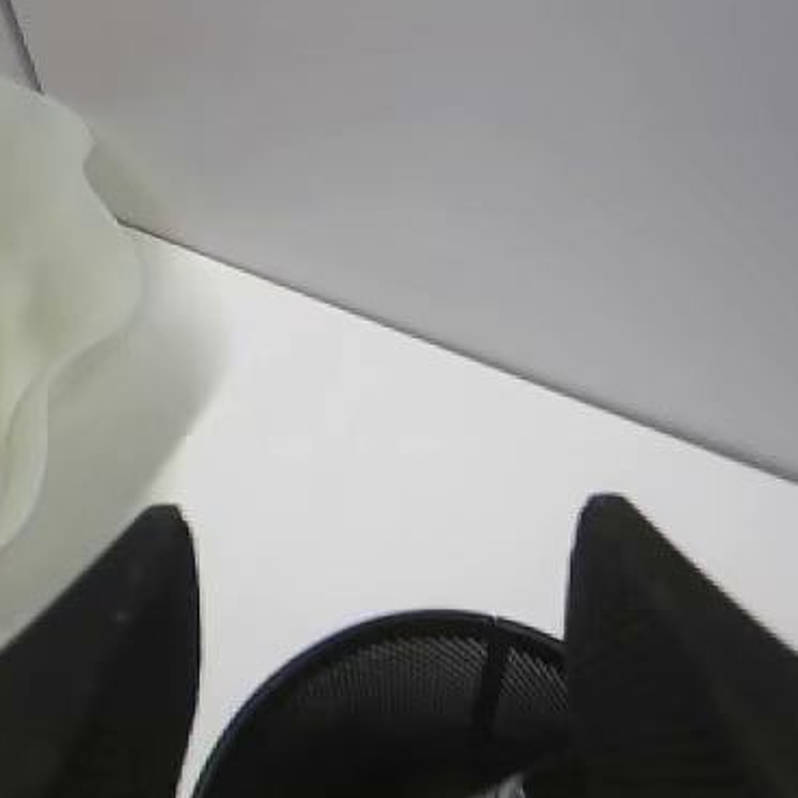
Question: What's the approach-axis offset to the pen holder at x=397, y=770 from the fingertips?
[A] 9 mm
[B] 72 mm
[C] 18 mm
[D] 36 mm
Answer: [D] 36 mm

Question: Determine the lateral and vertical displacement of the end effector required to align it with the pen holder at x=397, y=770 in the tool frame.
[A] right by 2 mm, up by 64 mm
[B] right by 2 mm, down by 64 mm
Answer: [B] right by 2 mm, down by 64 mm

